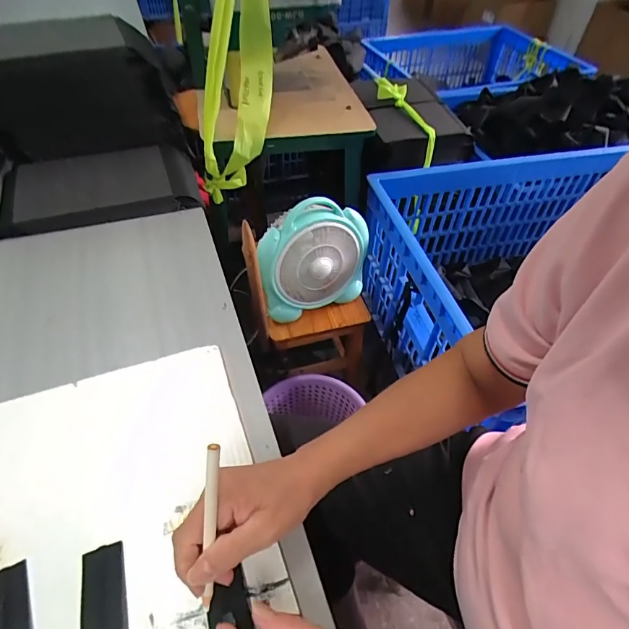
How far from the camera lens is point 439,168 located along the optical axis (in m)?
1.038

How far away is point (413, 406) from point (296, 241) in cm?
51.5

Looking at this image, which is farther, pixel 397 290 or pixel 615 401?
pixel 397 290

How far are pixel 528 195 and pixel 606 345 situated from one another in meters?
1.080

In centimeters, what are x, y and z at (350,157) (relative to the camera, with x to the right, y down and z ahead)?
(7.9, -34.6, 94.8)

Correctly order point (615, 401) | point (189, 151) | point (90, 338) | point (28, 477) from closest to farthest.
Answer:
point (615, 401), point (28, 477), point (90, 338), point (189, 151)

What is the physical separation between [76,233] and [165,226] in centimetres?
12.0

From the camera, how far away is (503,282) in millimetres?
1312

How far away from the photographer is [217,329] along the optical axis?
0.510 metres

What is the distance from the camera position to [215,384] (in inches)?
17.90

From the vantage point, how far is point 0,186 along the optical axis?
669 mm

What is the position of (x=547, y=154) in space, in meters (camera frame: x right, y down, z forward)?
(0.591, -0.406, 1.087)

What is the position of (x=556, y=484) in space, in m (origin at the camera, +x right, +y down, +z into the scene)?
(0.137, 0.096, 0.243)

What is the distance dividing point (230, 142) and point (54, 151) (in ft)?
0.930

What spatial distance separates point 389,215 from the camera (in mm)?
934

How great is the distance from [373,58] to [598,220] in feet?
5.800

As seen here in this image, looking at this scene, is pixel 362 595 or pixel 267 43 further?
pixel 362 595

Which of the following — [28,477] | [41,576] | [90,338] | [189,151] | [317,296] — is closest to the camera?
[41,576]

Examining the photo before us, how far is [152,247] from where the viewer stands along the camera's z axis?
1.964 feet

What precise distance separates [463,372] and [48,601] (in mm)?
397

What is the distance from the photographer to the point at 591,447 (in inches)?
9.01

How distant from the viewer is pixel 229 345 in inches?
19.41

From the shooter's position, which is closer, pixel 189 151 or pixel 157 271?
pixel 157 271
